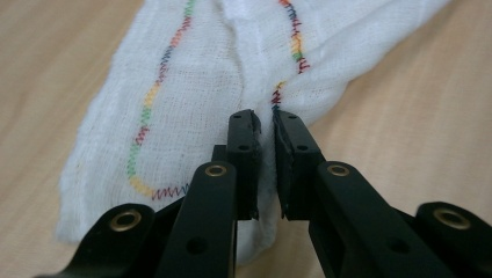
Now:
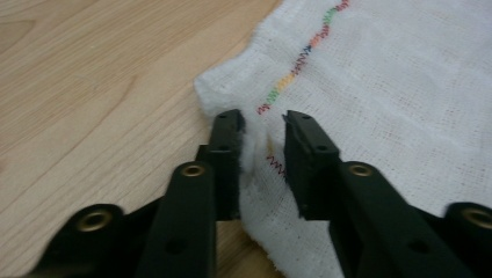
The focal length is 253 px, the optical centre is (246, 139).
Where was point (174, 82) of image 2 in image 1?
[62, 88]
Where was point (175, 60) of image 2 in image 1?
[60, 68]
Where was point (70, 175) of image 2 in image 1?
out of view
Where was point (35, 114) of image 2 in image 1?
out of view
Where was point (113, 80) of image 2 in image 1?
[3, 103]
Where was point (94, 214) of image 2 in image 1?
on the gripper
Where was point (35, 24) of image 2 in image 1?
out of view
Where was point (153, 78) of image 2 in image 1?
[42, 90]
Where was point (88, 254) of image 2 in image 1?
on the gripper
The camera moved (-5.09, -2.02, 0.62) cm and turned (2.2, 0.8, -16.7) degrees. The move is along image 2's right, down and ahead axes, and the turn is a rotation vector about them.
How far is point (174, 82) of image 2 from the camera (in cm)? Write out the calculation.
In image 1: (62, 88)
Lens distortion: small
Corrected for the turn = (62, 88) rotated by (-2.2, -0.8, 16.7) degrees = (80, 46)
Disparity in x = 80 - 174 = -94 px
Pixels from centre = 80 - 246 = -166 px
Depth = (focal length × move right - pixels from centre × move ahead) / disparity = (253 × (-5.09) - (-166) × 0.62) / (-94) = (-1287.77 - (-102.92)) / (-94) = -1184.85 / (-94) = 12.6 cm
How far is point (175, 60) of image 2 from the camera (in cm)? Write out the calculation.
In image 1: (60, 68)
Lens distortion: small
Corrected for the turn = (60, 68) rotated by (-2.2, -0.8, 16.7) degrees = (84, 27)
Disparity in x = 84 - 175 = -91 px
Pixels from centre = 84 - 246 = -162 px
Depth = (focal length × move right - pixels from centre × move ahead) / disparity = (253 × (-5.09) - (-162) × 0.62) / (-91) = (-1287.77 - (-100.44)) / (-91) = -1187.33 / (-91) = 13.0 cm
